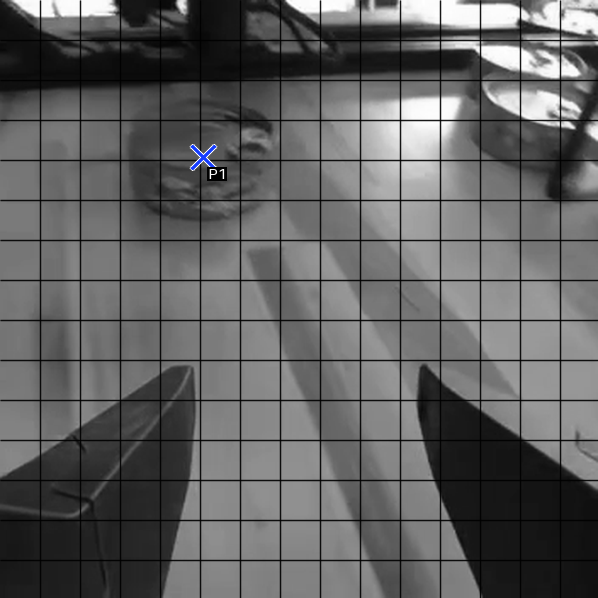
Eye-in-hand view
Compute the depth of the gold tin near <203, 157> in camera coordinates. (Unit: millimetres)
297
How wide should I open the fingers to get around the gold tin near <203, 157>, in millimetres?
77
